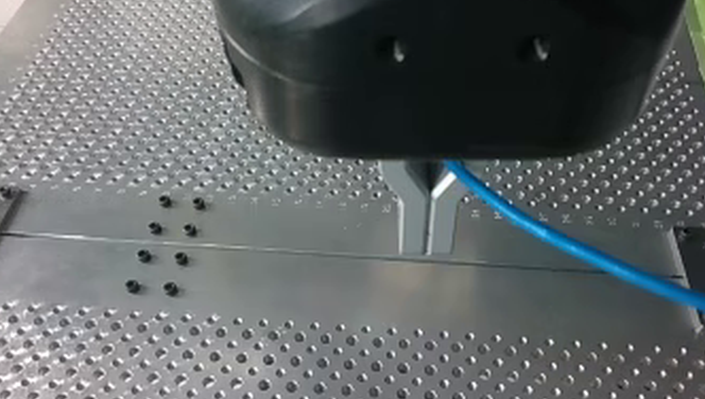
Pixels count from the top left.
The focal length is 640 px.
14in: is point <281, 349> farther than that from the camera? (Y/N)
Y
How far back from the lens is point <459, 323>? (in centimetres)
~49.8cm
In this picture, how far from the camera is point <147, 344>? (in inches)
~19.3in
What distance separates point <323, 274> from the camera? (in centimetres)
~53.0cm
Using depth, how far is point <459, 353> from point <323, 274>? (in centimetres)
~12.7cm
